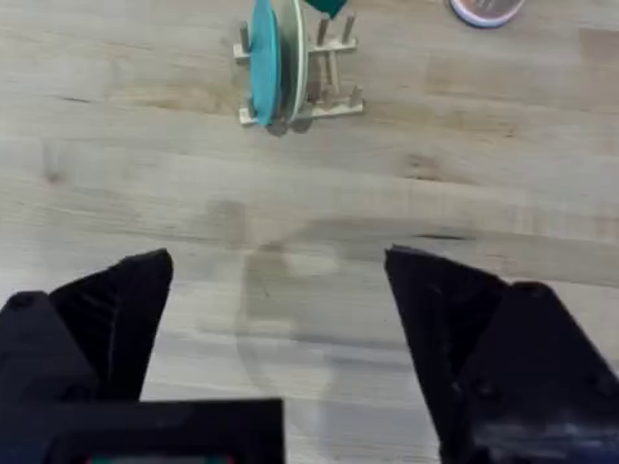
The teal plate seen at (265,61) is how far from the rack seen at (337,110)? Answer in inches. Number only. 4.0
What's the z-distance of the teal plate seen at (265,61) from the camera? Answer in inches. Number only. 16.0
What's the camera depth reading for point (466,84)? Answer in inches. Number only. 20.0
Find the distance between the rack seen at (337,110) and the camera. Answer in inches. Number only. 18.9
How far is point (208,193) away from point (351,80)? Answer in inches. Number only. 7.6
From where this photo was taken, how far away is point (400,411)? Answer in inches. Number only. 19.3
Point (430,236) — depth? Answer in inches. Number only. 19.6
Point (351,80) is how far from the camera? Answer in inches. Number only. 19.7
